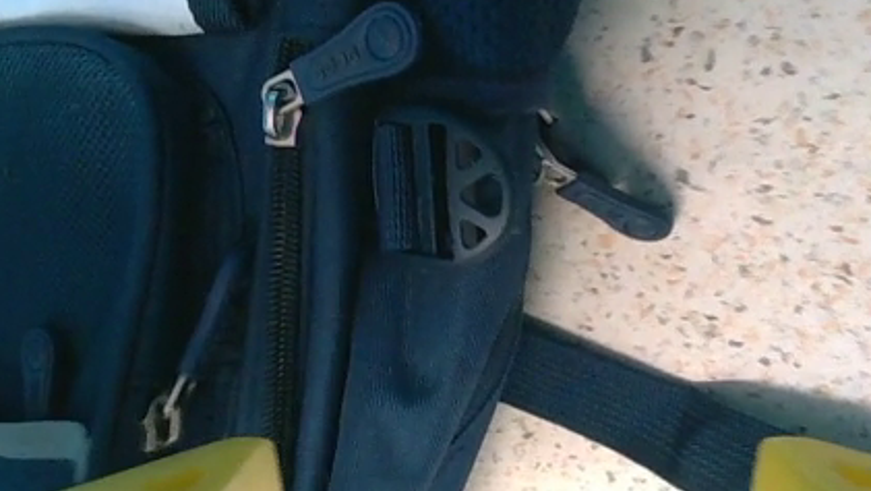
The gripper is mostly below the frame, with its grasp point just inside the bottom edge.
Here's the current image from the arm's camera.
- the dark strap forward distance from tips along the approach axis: 94 mm.
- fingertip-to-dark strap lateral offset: Right: 30 mm.
